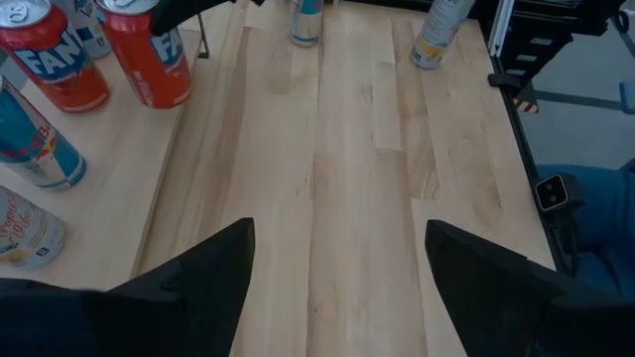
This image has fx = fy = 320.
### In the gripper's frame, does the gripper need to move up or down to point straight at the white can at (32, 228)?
Down

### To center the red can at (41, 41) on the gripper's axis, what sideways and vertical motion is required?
Left by 283 millimeters, then up by 78 millimeters

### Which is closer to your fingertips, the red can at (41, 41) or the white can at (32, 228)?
The white can

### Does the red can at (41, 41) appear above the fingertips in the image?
Yes

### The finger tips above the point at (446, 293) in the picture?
Yes

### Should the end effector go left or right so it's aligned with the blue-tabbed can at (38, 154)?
Left

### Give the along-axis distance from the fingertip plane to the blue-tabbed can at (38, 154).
190 millimeters

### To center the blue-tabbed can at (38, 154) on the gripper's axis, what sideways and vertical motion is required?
Left by 274 millimeters, then down by 22 millimeters

